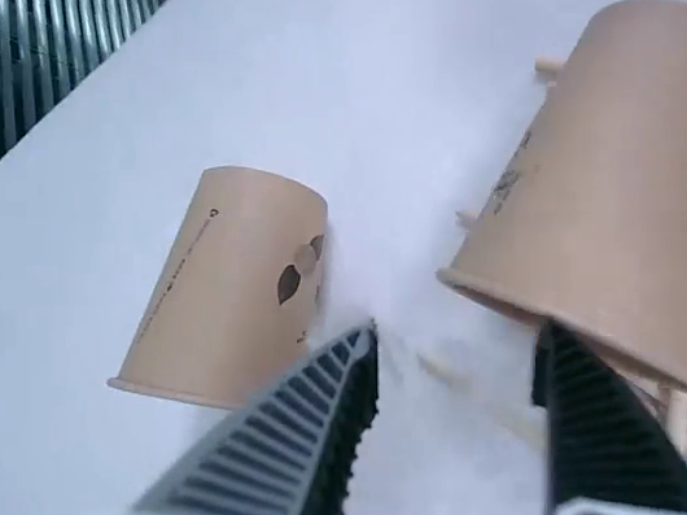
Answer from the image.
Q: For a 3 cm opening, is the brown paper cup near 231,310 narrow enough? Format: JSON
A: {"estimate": false}
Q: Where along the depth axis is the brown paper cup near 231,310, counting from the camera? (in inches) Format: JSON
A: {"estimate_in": 7.9}
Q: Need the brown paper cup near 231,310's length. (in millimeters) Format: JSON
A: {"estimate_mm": 85}
